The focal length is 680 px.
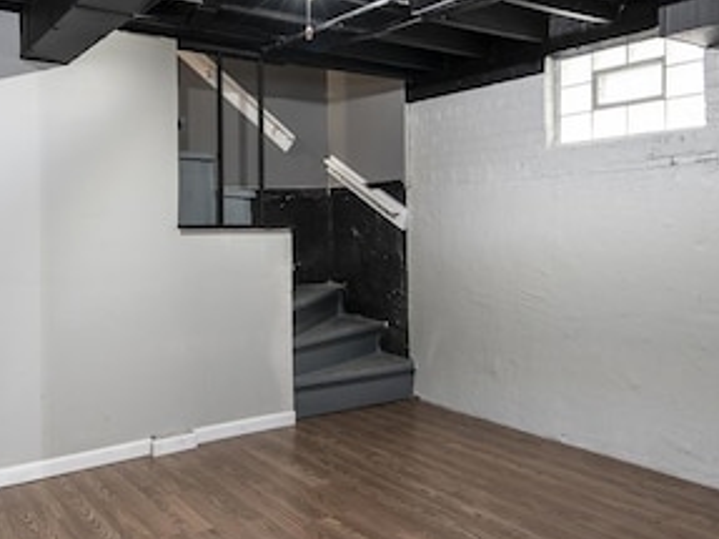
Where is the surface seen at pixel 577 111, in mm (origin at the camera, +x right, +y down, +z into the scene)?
(1293, -945, 3983)

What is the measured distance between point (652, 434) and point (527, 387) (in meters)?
0.84

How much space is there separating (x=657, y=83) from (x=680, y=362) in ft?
4.77

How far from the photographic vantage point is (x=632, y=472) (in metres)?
3.61

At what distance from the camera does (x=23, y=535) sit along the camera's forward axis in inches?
117

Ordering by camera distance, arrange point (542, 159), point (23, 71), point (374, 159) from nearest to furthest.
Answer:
point (23, 71), point (542, 159), point (374, 159)

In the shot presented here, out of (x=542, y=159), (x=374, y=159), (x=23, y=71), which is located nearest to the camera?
(x=23, y=71)

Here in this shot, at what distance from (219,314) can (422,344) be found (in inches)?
62.6

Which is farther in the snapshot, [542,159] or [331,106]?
[331,106]

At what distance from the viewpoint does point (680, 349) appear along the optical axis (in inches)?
136

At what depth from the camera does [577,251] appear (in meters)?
3.92

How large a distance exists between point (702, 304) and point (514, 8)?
1.88m

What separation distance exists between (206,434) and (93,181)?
1.63 meters

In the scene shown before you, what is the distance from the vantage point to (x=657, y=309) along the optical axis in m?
3.54

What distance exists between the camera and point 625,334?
12.2 feet

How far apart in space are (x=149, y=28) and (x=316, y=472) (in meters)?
2.65

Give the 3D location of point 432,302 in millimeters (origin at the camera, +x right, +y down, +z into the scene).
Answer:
(527, 219, 4953)

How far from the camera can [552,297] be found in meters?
4.09

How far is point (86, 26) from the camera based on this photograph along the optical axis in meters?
2.92

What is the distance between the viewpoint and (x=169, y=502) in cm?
330

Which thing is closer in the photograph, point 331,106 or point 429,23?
point 429,23

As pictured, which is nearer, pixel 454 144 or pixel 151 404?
pixel 151 404

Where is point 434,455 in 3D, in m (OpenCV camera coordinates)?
(0.42, 1.03, 3.92)
